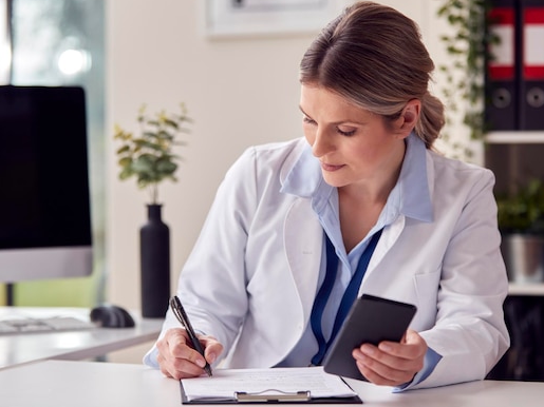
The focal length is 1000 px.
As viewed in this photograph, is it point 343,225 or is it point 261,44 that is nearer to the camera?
point 343,225

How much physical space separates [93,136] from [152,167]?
1.12 m

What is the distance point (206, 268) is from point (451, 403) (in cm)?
60

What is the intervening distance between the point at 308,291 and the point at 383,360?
421mm

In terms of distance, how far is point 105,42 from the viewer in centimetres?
351

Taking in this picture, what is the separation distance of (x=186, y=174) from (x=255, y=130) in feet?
0.83

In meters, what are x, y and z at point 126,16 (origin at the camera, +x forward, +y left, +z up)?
(3.12, 0.45, 0.58)

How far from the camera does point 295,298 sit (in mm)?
1823

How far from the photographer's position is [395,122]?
1.76 m

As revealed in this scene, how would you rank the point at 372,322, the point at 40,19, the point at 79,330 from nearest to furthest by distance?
the point at 372,322 < the point at 79,330 < the point at 40,19

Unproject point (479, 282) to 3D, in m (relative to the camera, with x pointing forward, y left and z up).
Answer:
(1.74, -0.36, -0.14)

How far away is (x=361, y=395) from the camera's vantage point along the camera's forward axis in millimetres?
1437

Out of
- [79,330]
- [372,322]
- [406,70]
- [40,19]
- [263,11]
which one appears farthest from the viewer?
[40,19]

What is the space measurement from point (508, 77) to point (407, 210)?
3.23 feet

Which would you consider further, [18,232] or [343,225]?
[18,232]

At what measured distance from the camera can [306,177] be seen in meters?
1.87

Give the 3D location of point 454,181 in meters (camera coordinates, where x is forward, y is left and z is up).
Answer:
(1.85, -0.34, 0.04)

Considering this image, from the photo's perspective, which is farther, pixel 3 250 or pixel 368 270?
pixel 3 250

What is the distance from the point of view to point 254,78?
3.00 meters

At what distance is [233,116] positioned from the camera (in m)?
3.02

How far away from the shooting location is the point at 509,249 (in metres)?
2.65

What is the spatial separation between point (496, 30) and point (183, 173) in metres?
1.03

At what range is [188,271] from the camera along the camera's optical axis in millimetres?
1858
